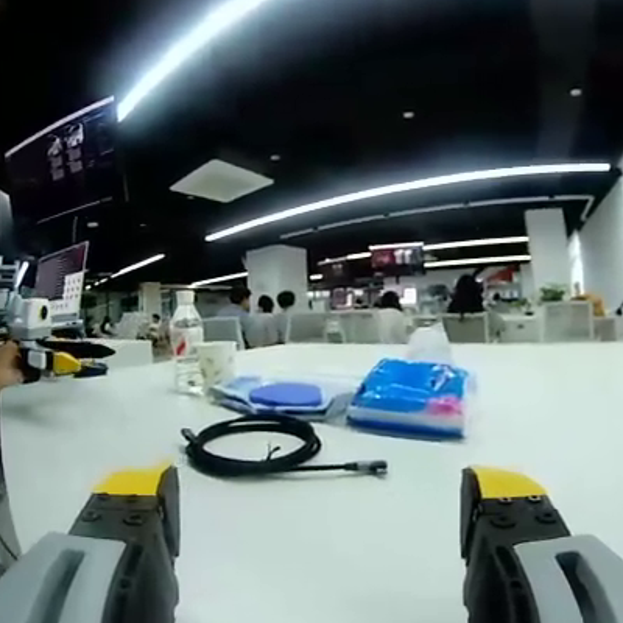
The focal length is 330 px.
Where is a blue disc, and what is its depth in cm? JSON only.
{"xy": [285, 393], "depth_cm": 47.0}
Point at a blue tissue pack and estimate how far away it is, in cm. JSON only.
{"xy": [413, 397], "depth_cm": 34.1}
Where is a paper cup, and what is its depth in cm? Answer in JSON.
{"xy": [215, 354], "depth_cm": 55.4}
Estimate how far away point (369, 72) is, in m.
2.048
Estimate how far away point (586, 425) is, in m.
0.255
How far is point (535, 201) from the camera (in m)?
3.950
